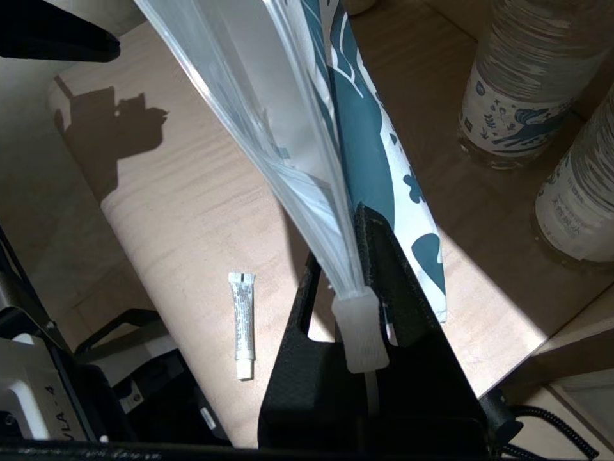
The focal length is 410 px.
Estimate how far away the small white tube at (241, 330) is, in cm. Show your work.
Real size ≈ 7.5 cm
Endpoints: (241, 273), (242, 380)
Apparent size = sqrt((242 - 241)^2 + (380 - 273)^2) = 107 px
Distance from the camera = focal length * real size / apparent size = 410 * 7.5 / 107 = 28.7 cm
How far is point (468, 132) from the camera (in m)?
0.299
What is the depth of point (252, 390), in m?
0.275
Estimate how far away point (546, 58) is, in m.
0.213
